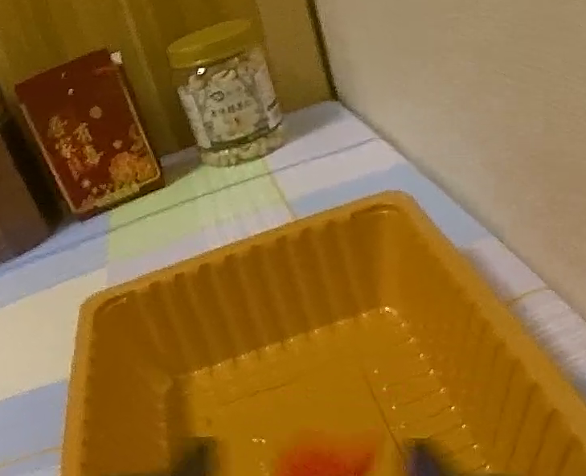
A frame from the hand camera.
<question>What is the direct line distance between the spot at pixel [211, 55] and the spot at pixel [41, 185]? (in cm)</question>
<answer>23.6 cm</answer>
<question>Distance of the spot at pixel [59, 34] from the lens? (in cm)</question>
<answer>62.1 cm</answer>
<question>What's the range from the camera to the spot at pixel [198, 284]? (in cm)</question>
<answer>35.8 cm</answer>
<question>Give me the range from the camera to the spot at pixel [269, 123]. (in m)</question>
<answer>0.631 m</answer>
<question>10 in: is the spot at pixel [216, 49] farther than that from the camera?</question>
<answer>yep</answer>
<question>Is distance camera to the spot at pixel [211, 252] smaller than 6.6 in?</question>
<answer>nope</answer>
